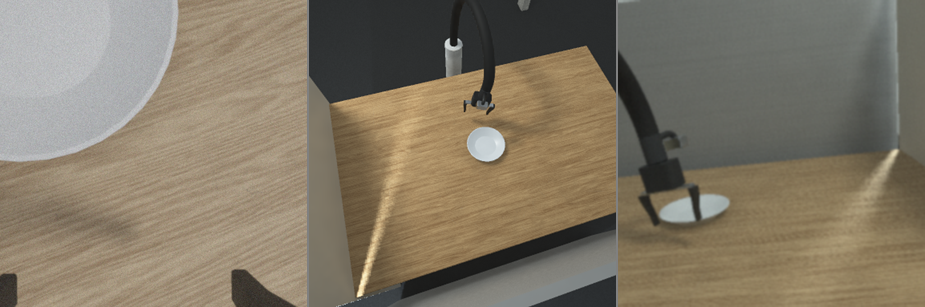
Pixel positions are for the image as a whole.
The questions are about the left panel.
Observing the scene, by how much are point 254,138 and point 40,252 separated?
0.501ft

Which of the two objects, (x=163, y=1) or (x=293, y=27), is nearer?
(x=163, y=1)

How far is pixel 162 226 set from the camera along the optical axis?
0.627 feet

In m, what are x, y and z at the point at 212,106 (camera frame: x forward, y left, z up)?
(0.197, -0.038, 0.031)

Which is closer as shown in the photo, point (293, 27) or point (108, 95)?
point (108, 95)

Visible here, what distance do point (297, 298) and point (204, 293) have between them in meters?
0.07

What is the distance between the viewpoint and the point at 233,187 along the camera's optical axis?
0.20m

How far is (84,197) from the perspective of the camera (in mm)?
182

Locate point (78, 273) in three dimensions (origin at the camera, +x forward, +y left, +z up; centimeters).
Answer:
(18.1, 4.5, -7.2)

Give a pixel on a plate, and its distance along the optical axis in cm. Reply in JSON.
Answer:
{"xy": [49, 72], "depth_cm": 17.4}

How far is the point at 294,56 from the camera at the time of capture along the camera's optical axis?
0.21 m

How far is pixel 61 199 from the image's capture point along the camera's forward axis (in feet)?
0.59

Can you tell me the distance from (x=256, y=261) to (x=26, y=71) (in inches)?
7.41

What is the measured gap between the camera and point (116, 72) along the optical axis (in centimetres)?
17.5

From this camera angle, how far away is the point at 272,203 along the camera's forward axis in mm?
205

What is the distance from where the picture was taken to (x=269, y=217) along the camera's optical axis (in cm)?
20.5

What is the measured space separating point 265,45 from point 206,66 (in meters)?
0.04
